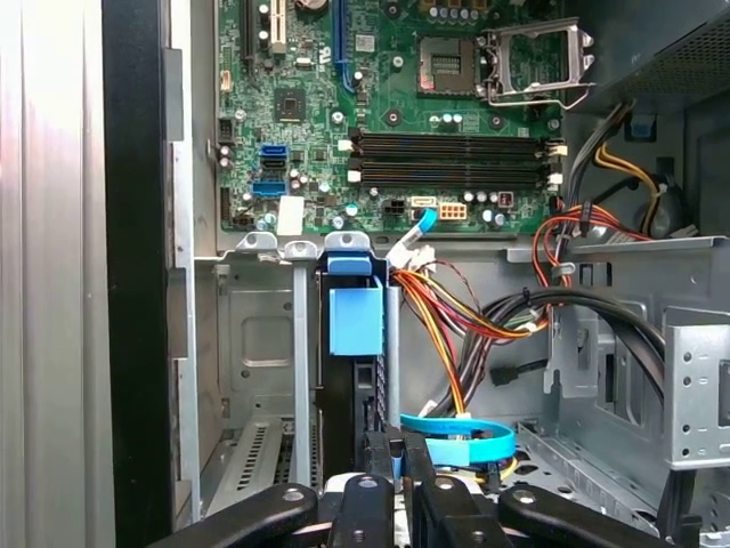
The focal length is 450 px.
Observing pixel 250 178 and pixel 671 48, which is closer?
pixel 671 48

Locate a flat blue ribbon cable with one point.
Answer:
(456, 438)

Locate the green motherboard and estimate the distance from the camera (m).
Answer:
(388,103), 0.320 m

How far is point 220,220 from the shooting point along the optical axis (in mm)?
311

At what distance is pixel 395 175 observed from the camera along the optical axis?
0.316m

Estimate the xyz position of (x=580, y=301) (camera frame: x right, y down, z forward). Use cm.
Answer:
(13.1, 1.3, 27.3)

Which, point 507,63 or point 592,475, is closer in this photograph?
point 592,475

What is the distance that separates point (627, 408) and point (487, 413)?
10.2cm

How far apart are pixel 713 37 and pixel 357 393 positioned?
0.259 metres

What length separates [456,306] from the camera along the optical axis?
0.263 m

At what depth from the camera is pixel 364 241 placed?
175 millimetres

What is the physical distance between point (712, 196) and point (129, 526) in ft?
1.338

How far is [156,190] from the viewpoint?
6.02 inches

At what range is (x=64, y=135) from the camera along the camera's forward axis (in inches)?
12.33

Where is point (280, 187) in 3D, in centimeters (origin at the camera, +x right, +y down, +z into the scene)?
(-5.8, -6.3, 31.0)

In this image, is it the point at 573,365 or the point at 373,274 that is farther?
the point at 573,365

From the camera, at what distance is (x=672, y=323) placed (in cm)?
23.0

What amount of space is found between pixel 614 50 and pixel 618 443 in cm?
24.8

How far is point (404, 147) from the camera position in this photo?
316 mm

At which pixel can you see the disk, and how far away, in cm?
(356, 321), 17.8 cm
